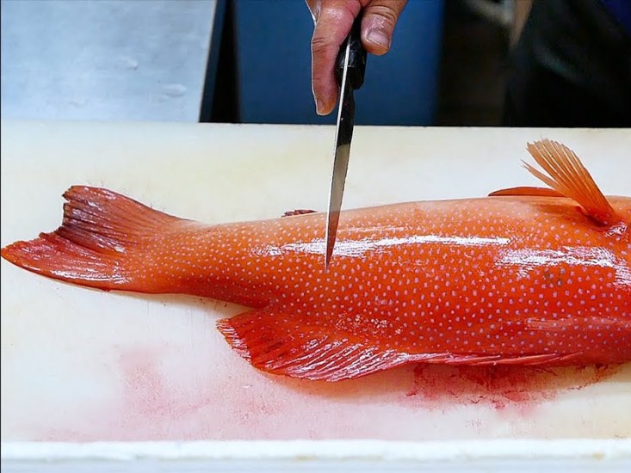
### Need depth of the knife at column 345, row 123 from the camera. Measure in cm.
approx. 76 centimetres

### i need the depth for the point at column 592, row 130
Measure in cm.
approx. 91 centimetres

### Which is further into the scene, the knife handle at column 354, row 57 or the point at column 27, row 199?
the point at column 27, row 199

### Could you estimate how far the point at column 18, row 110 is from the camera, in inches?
approx. 36 inches

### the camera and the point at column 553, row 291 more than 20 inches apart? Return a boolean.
true

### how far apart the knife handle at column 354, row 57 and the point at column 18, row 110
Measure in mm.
approx. 341 millimetres

